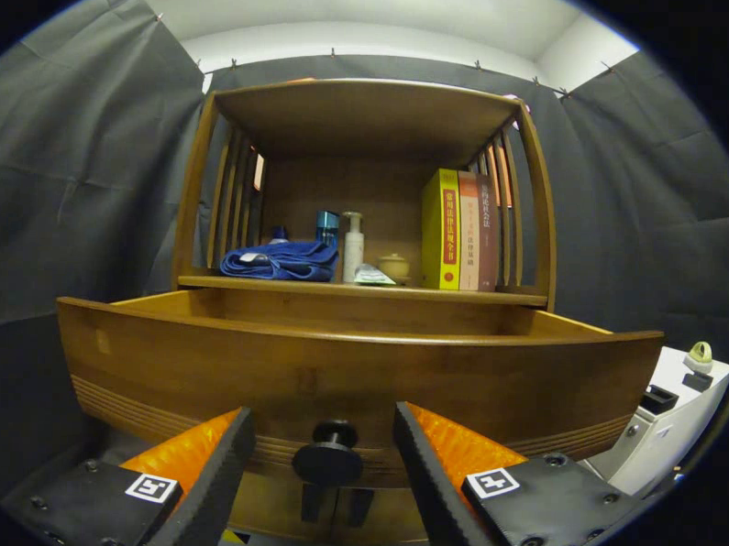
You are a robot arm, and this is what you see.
Question: For the pump bottle at (353, 245) and the surface at (366, 170), whose distance to the camera is larger?
a: the surface at (366, 170)
b: the pump bottle at (353, 245)
Answer: a: the surface at (366, 170)

Question: Tell me whether the surface at (126, 184) is closer to the camera than the wooden cabinet at (362, 127).
a: Yes
b: No
Answer: b: No

Question: The surface at (310, 273) is how far from the camera?
a: 33.2 in
b: 57.2 in
c: 11.2 in
d: 19.2 in
Answer: d: 19.2 in

Question: How far into the scene is the surface at (509, 117), counting from the camera?
a: 11.9 in
b: 17.5 in
Answer: b: 17.5 in

